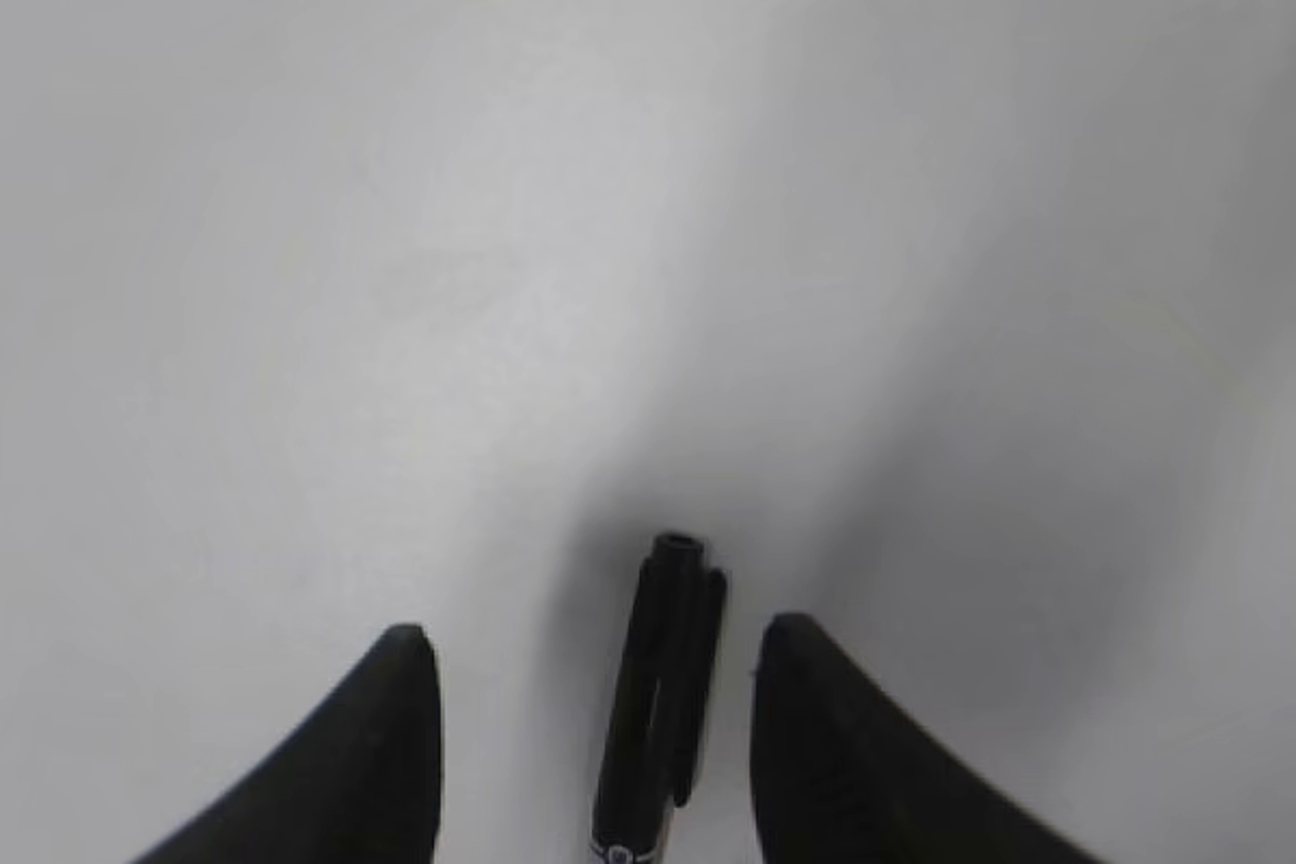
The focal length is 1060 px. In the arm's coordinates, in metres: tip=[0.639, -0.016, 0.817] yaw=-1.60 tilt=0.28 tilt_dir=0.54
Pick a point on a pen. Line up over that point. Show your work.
Pen: at (649, 757)
Where the gripper would land: (629, 608)
Offset right in the picture ≈ 0.004 m
Offset up in the picture ≈ -0.023 m
Picture right, in the arm's axes = (cos(yaw), sin(yaw)) = (cos(-1.60), sin(-1.60)) = (-0.029, -1.000)
Picture up, in the arm's axes = (-sin(yaw), cos(yaw)) = (1.000, -0.029)
Move = offset right × picture right + offset up × picture up = 0.004 × (-0.029, -1.000) + (-0.023) × (1.000, -0.029) = (-0.023, -0.003) m
Target = tip + move = (0.639, -0.016) + (-0.023, -0.003) = (0.616, -0.019) m
Length of the move = √((-0.023)² + (-0.003)²) = 0.023 m
Lined up already (within 0.02 m)? 0.023 ≥ 0.02, so no
